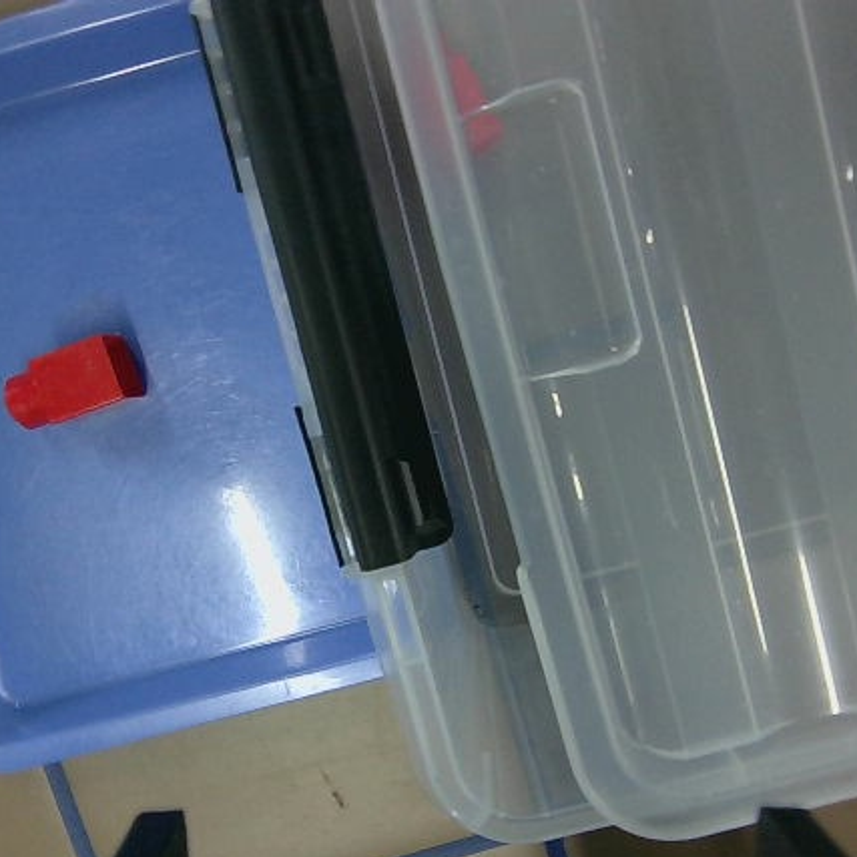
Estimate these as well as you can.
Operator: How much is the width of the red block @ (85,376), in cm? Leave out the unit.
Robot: 3.1
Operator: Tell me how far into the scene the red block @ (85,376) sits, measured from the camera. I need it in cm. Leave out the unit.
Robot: 42.7
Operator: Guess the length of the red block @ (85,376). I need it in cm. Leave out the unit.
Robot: 6.2
